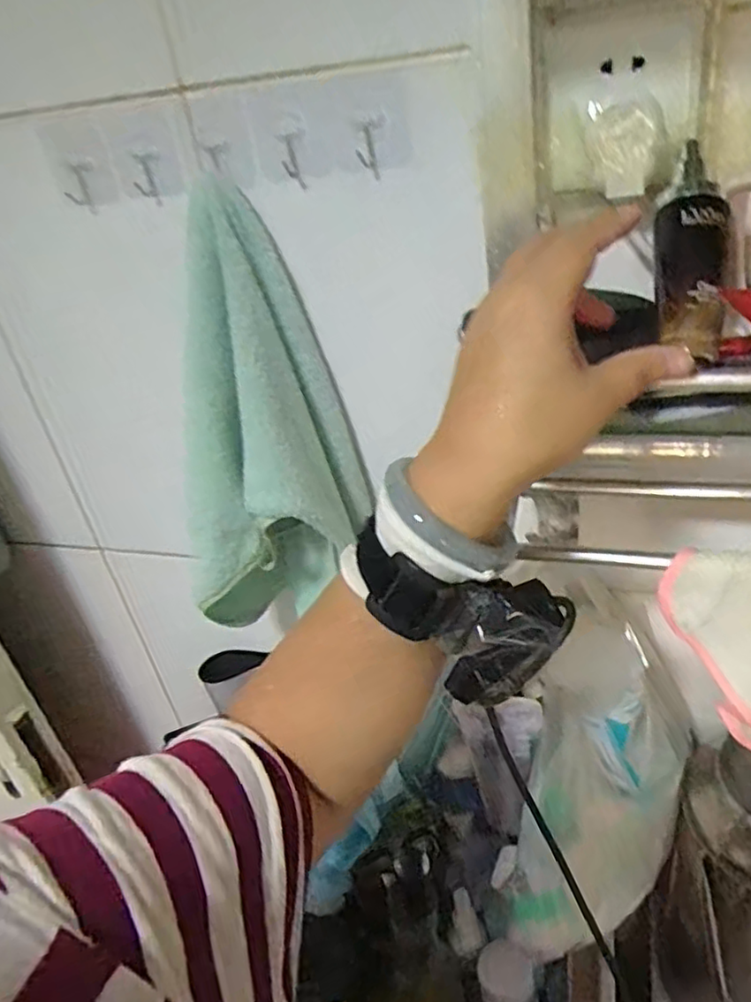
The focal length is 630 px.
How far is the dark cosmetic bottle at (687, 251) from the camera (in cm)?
33.5
